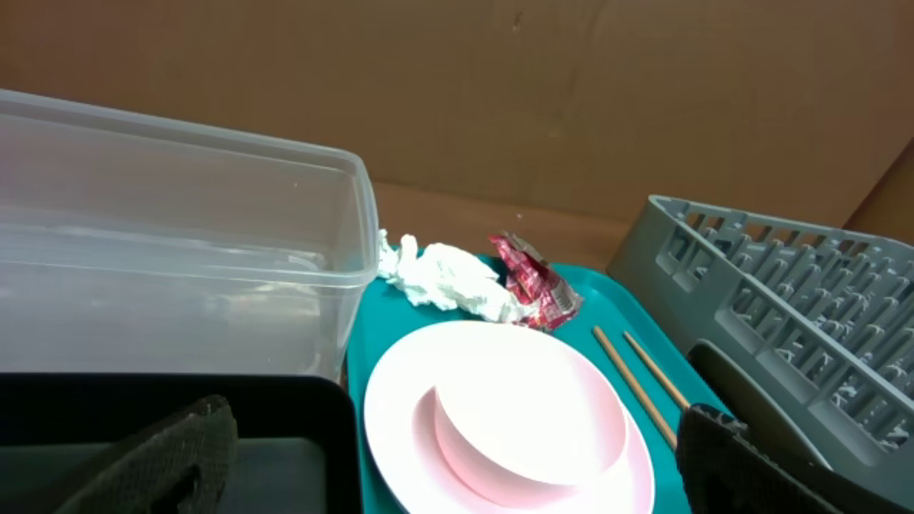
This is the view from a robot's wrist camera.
Which side of the gripper, from the camera's view, would an incorrect description put the wooden chopstick at (x=659, y=420) on, right or left? Return JSON.
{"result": "left"}

Which direction in the picture, left or right, would the wooden chopstick at (x=659, y=420) travel if it were pushed directly toward the gripper? Return JSON.
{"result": "left"}

Rotating the image by a half turn, which half holds the dish rack at (x=709, y=257), left or right? Return JSON.
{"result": "left"}

Which side edge, right or left, would the dish rack at (x=709, y=257) leave the frame through if it took the shortest horizontal path out? Return JSON.
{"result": "right"}

